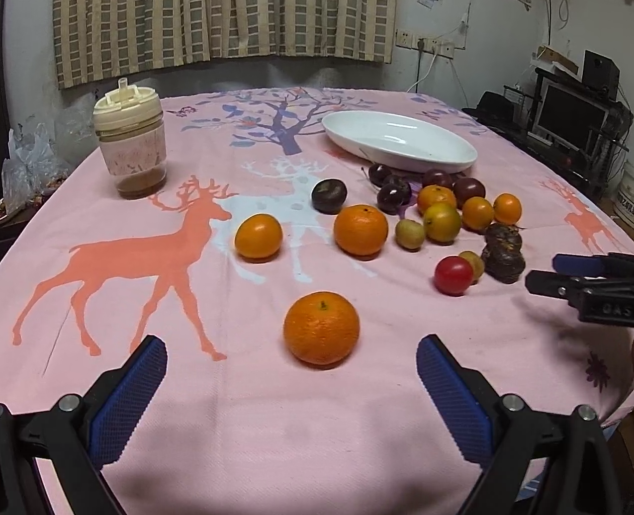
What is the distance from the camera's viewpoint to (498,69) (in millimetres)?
1245

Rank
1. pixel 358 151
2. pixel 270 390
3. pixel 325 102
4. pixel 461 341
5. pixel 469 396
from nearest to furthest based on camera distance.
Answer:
pixel 469 396 < pixel 270 390 < pixel 461 341 < pixel 358 151 < pixel 325 102

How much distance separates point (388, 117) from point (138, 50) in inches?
41.90

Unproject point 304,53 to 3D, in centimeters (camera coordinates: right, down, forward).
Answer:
(-3.5, -81.1, 102.6)

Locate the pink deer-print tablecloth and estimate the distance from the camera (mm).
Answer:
[246,424], 136 mm

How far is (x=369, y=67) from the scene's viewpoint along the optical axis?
1192 millimetres

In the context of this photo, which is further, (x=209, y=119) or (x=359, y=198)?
(x=209, y=119)

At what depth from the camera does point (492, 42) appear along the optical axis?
1.154 metres

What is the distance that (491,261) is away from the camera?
24.3 cm

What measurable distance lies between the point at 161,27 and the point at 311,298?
120.5 cm

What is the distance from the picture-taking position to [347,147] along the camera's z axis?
39.8 centimetres

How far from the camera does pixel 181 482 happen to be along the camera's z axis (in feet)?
0.345

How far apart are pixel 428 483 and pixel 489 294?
0.167m

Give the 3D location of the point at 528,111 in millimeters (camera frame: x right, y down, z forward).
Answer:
(1265, -838, 1329)

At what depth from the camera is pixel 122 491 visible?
0.093 metres

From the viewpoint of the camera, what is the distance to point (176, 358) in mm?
164

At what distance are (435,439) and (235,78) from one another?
4.444 ft

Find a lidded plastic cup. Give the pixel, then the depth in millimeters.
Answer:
[130, 140], 260 millimeters

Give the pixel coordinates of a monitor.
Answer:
(569,113)

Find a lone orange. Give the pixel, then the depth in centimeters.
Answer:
[321,328], 15.9 centimeters

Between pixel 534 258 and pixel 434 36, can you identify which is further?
pixel 434 36
